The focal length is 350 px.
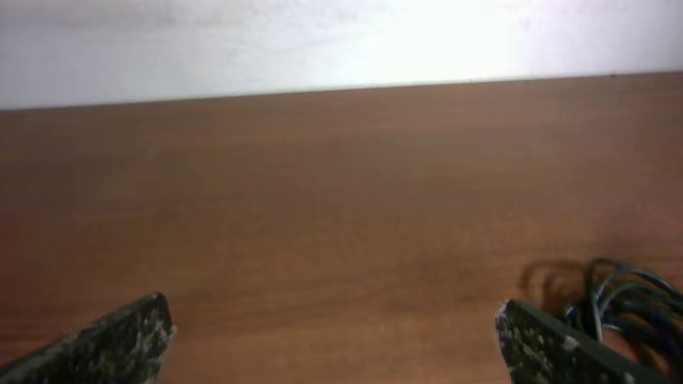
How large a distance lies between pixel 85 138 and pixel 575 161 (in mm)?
680

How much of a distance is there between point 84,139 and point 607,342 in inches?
25.71

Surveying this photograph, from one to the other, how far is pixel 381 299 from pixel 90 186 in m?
0.374

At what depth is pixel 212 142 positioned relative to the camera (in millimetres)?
486

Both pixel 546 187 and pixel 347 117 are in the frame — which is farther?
pixel 347 117

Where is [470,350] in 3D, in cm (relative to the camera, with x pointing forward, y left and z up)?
(27.2, -10.1, -12.5)

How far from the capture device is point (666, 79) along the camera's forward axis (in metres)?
0.635

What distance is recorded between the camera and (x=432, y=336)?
281 millimetres

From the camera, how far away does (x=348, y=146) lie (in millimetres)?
479

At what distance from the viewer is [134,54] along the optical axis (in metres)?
0.529

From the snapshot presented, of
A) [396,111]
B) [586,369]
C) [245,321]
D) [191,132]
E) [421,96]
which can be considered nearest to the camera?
[586,369]

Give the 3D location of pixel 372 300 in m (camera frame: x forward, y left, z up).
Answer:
(0.305, -0.027, -0.095)

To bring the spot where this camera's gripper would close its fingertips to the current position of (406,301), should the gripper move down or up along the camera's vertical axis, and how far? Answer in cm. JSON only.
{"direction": "down", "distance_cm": 6.2}

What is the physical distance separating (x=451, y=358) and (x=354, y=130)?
333 millimetres

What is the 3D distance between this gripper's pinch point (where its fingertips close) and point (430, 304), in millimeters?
230

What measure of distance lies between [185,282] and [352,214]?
0.179 m

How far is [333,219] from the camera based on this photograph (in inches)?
14.86

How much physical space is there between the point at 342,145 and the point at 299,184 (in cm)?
9.5

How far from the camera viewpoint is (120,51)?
0.523 meters

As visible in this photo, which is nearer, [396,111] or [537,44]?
[396,111]

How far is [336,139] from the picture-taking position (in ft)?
1.615

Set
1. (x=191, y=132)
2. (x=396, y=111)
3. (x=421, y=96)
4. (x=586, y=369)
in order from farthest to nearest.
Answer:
(x=421, y=96) → (x=396, y=111) → (x=191, y=132) → (x=586, y=369)

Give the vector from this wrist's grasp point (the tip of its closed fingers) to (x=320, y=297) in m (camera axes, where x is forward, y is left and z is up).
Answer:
(0.212, 0.018, -0.059)

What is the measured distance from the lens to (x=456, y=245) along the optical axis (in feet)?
1.146

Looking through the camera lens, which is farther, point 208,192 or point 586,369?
point 208,192

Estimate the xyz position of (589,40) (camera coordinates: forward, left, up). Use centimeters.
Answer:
(60.2, -43.5, 26.9)

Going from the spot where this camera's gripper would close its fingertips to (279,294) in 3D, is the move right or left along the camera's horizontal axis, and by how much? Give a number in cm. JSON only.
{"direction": "left", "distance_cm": 5.5}
